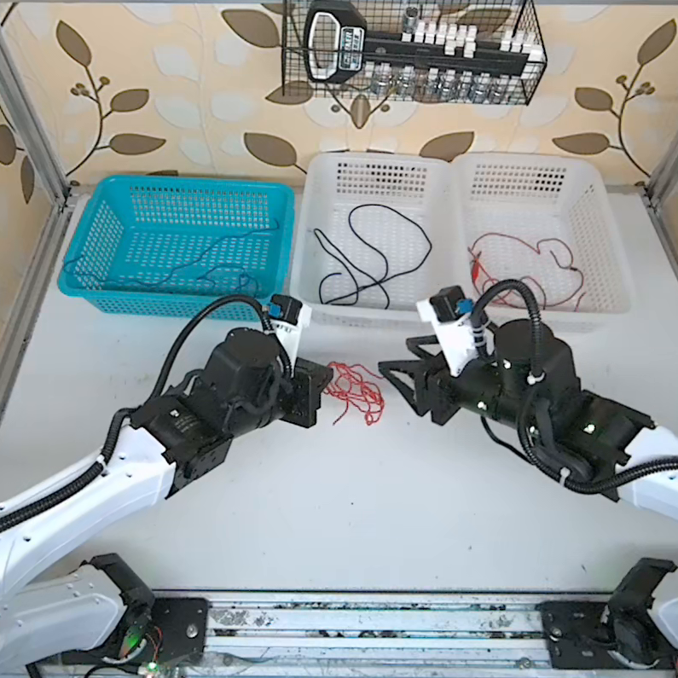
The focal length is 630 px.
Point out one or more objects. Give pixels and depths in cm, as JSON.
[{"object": "blue cable", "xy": [211, 268], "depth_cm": 109.8}, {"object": "teal plastic basket", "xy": [176, 247], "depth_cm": 113.7}]
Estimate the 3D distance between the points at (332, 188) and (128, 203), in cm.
37.1
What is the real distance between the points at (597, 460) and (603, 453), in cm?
0.9
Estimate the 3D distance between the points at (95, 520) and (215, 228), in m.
0.695
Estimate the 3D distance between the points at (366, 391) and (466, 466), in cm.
18.4
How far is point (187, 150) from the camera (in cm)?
118.9
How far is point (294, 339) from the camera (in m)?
0.728
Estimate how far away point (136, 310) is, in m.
1.016
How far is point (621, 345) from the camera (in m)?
0.999
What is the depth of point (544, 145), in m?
1.176
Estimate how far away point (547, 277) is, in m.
1.100
